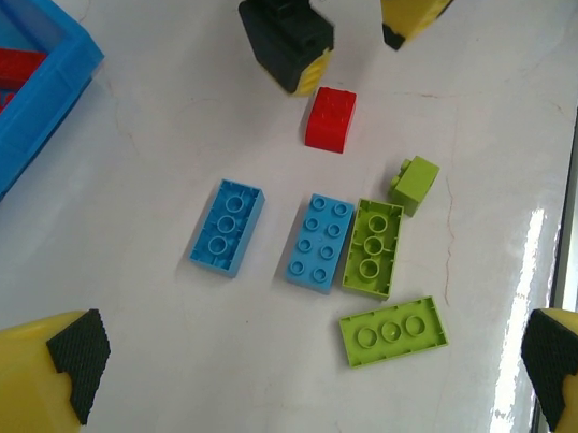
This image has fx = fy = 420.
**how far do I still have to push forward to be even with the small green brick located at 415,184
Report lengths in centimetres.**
Approximately 19.2 cm

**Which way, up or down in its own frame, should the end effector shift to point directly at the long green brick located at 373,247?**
Down

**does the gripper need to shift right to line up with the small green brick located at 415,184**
Yes

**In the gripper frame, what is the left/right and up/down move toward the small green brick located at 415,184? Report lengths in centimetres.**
Right 7.3 cm and down 6.1 cm

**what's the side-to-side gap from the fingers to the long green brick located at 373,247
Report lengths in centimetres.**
Right 4.5 cm

